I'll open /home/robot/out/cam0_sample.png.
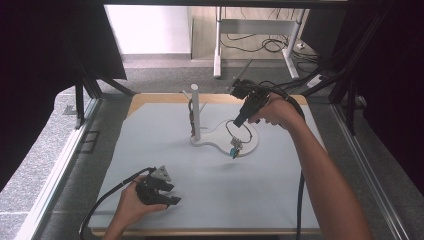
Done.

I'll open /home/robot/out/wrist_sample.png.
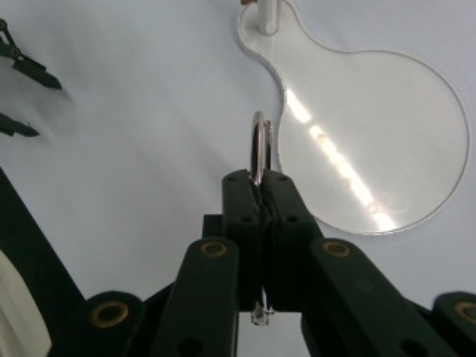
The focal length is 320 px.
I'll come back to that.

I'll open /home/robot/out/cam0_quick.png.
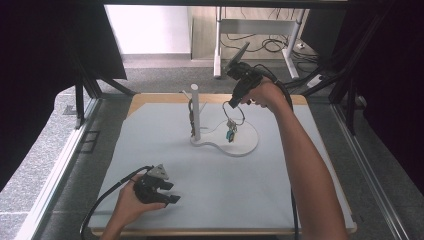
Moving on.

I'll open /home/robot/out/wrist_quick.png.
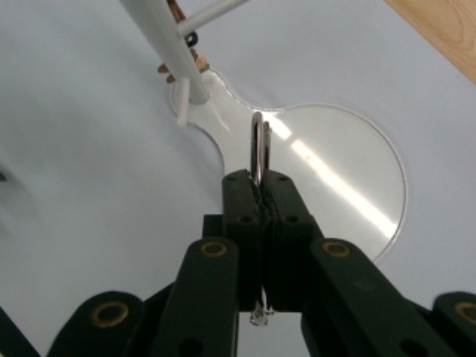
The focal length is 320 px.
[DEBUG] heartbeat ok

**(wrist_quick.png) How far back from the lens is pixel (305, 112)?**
0.315 m.

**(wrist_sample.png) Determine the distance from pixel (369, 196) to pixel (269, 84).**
0.141 m.

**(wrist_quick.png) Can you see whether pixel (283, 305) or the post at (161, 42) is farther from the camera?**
The post at (161, 42).

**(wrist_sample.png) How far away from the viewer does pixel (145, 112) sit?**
0.323 m.

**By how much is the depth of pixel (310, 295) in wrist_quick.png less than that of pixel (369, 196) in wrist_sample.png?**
0.221 m.

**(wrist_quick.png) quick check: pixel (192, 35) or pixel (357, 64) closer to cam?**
Pixel (192, 35).

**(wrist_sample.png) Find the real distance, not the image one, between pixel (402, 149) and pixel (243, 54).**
0.173 m.

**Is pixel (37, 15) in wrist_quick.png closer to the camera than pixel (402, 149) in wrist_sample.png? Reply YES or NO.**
NO.

